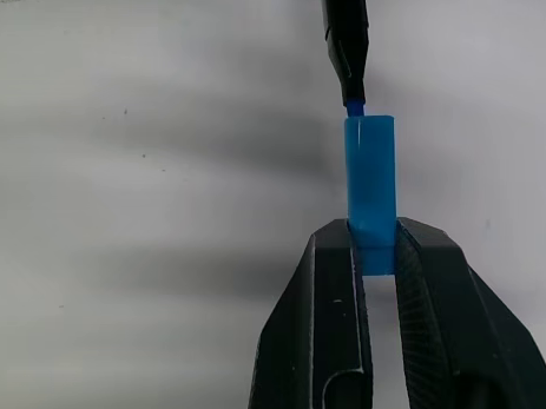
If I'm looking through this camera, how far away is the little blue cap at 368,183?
Close to 0.096m.
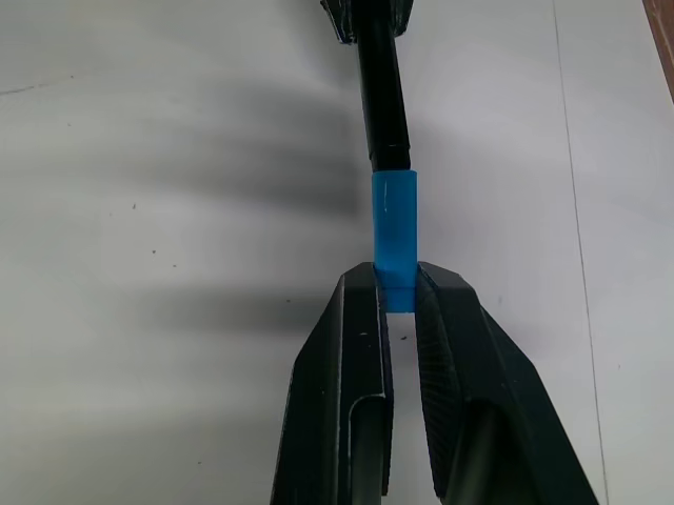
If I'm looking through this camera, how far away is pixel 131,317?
Close to 0.122m.
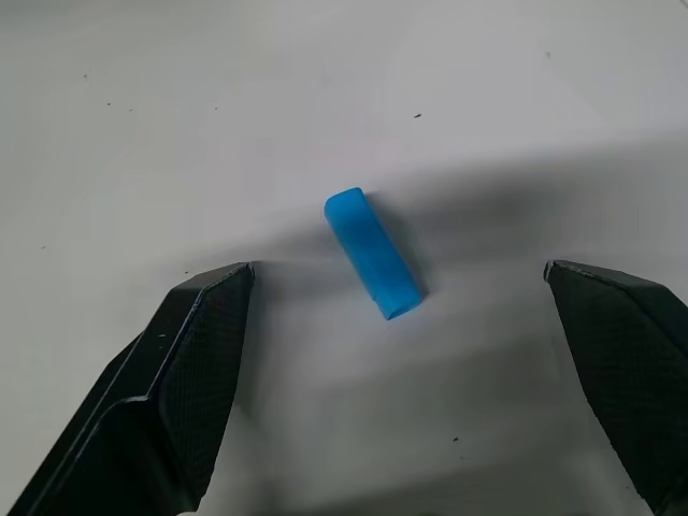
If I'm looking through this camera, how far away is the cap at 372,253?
Close to 0.103m.
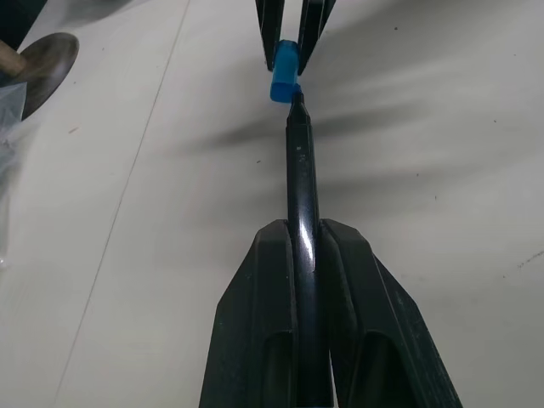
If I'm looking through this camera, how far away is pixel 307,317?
Close to 0.079m.
